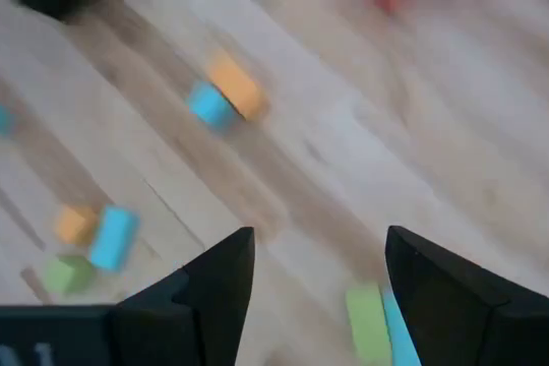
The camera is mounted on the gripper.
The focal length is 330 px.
Which way, leftward or rightward in the camera's view, must the orange block @ (x=231, y=79) be slid to knock into the light blue block @ (x=120, y=222)?
leftward
Rotating the image by a full turn, which half holds the light blue block @ (x=120, y=222), right or left?
left
Reading the picture as a north-up map, is the green block @ (x=366, y=315) further south than the orange block @ (x=231, y=79)?
yes
Once the picture is rotated 180 degrees, which would have the larger top-origin y pixel value, the light blue block @ (x=120, y=222) or the green block @ (x=366, y=315)?
the light blue block
